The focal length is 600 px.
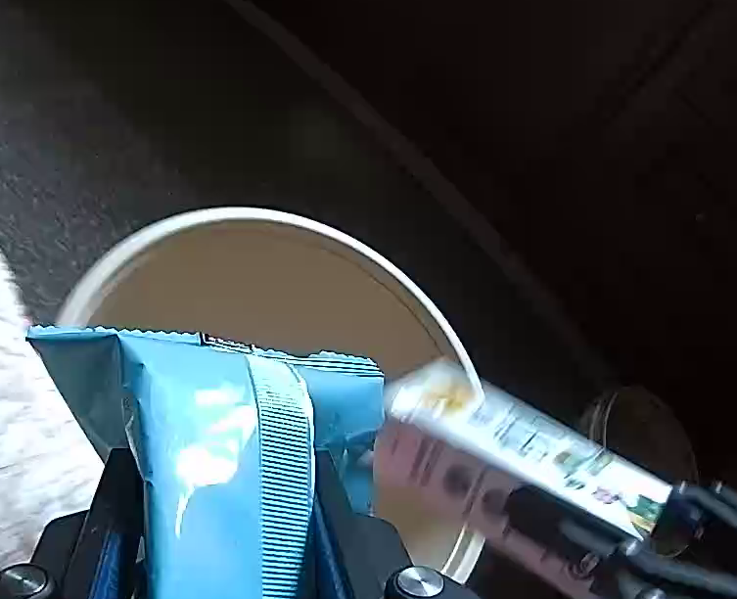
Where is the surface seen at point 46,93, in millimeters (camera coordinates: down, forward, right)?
(-377, 917, -547)

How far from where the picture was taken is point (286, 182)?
1062 mm

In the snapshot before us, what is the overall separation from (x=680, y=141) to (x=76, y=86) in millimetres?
1003

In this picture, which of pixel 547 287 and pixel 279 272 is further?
pixel 547 287

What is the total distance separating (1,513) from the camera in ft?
0.42

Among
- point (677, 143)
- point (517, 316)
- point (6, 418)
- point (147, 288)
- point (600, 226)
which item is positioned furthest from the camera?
point (517, 316)

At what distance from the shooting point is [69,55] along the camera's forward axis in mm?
981

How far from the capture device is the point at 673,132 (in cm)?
77.6

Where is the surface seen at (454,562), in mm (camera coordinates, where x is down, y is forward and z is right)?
(141, 310, 53)

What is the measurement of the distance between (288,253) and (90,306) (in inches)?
5.22

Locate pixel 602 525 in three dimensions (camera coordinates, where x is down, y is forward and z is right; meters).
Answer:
(0.065, 0.165, 0.074)

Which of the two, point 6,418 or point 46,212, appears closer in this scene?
point 6,418

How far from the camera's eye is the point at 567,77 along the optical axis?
2.773 ft

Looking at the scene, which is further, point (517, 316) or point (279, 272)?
point (517, 316)

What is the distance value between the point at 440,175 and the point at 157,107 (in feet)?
1.73

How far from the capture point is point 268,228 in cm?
37.9

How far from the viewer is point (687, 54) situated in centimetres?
71.2

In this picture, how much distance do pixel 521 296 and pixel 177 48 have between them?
83.1 centimetres

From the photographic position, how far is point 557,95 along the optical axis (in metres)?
0.87

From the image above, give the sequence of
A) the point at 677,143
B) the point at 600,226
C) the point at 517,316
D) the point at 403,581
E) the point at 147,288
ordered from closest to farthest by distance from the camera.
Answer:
the point at 403,581, the point at 147,288, the point at 677,143, the point at 600,226, the point at 517,316

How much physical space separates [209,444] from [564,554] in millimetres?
132

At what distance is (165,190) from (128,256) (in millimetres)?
641

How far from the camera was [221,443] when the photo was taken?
0.09 m
